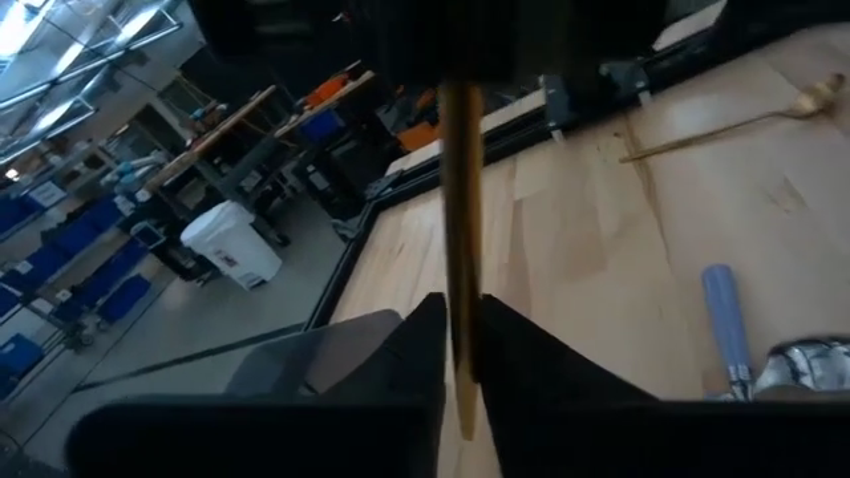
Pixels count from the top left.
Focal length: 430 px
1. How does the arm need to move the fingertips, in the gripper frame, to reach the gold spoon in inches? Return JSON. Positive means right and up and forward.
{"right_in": 12.2, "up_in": 2.0, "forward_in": 10.8}
